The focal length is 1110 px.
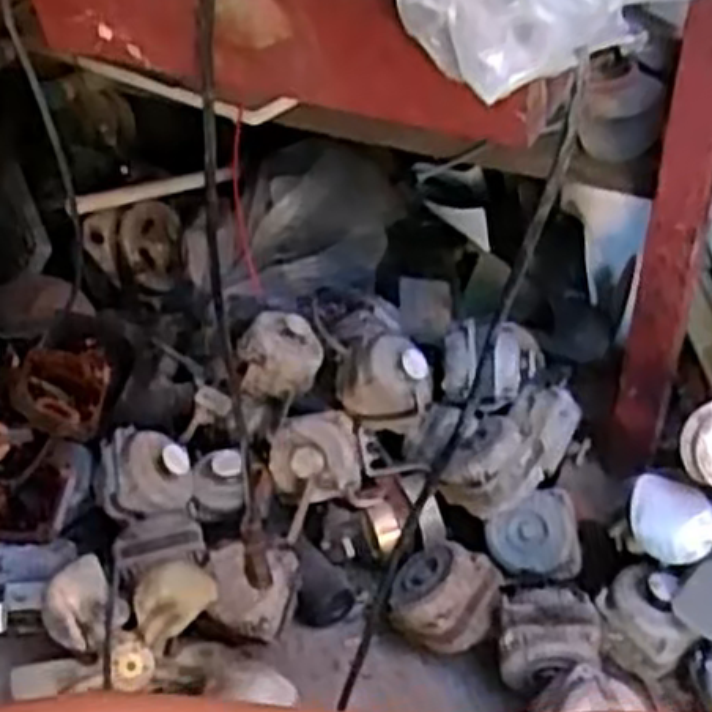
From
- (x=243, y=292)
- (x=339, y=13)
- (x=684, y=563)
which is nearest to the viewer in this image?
(x=339, y=13)

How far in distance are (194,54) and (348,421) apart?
0.48 m

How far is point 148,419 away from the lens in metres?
1.07

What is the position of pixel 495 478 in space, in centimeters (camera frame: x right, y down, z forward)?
(12.1, 10.7, 98.4)

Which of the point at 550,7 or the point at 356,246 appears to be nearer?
the point at 550,7

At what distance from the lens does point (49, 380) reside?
1049 millimetres

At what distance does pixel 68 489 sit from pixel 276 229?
0.42 meters

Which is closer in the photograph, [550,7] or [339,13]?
[550,7]

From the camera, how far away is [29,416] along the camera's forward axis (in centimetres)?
98.5

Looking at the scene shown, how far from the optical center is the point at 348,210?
1306 mm

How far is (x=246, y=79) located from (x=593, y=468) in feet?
1.97

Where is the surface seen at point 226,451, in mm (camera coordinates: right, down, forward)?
(-126, 92, 1066)

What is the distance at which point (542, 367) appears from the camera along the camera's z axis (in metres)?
1.17

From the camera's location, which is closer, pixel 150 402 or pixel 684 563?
pixel 684 563

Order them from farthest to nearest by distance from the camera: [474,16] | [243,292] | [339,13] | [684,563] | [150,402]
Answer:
1. [243,292]
2. [150,402]
3. [684,563]
4. [339,13]
5. [474,16]

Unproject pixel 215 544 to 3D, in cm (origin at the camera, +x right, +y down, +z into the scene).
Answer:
(-12.8, 17.0, 99.9)

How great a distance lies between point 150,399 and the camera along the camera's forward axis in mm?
1092

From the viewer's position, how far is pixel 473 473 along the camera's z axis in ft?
3.22

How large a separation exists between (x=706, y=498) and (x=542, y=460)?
0.15 metres

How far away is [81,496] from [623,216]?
0.63 meters

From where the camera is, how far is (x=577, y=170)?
0.95 m

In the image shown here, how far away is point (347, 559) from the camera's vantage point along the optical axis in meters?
1.03

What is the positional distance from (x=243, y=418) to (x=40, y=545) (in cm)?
23.7
